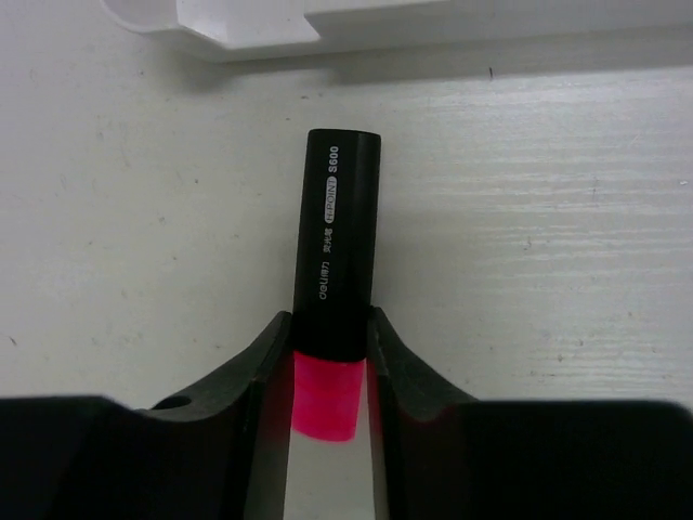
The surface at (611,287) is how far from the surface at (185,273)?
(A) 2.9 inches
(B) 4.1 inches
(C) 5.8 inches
C
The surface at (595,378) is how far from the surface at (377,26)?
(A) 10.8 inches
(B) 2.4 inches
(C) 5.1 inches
C
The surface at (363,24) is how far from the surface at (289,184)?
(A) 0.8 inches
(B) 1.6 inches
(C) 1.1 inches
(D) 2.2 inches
D
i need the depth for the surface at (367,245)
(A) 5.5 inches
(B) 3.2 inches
A
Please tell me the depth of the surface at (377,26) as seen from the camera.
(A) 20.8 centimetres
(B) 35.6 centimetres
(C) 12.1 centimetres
C
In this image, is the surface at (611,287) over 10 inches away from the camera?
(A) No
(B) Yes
A
